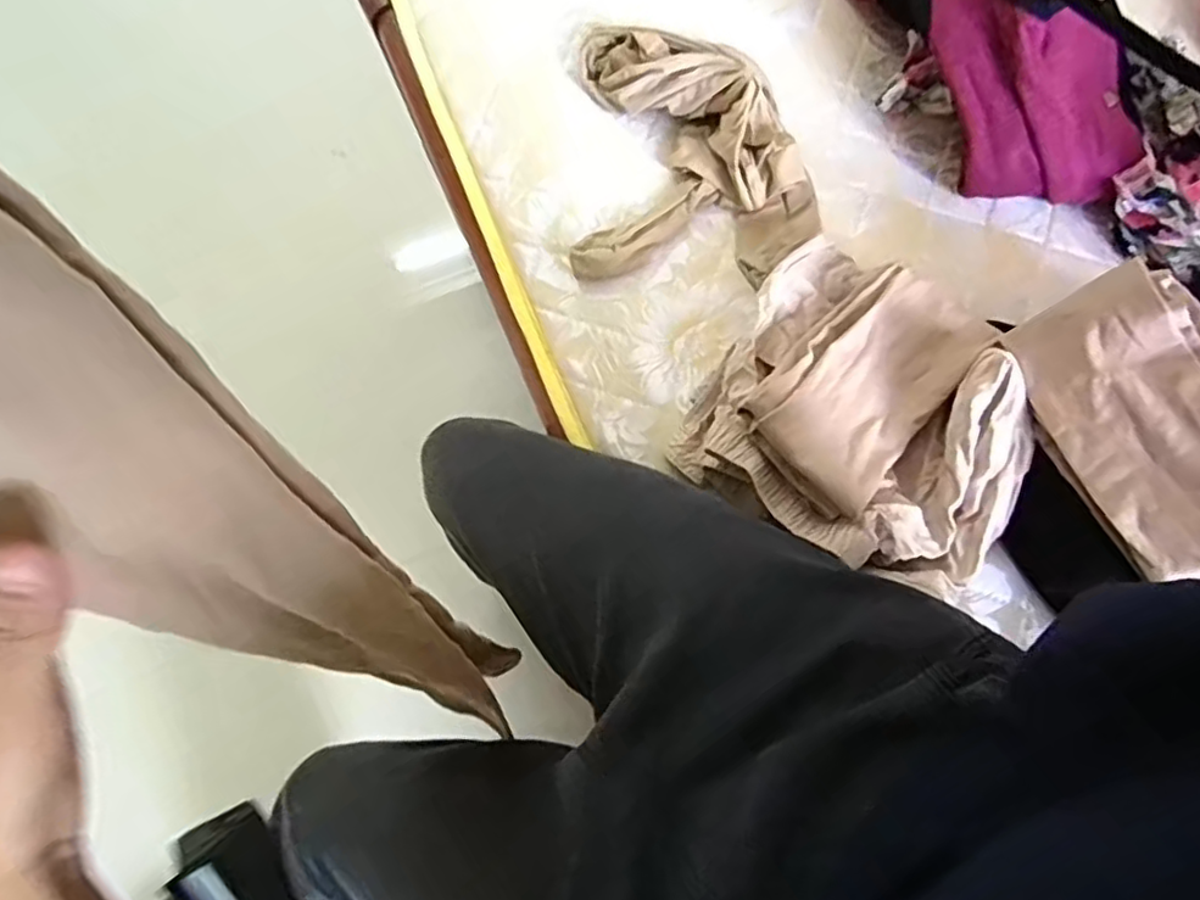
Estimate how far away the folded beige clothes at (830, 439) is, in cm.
56.3
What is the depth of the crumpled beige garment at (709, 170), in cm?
66.2
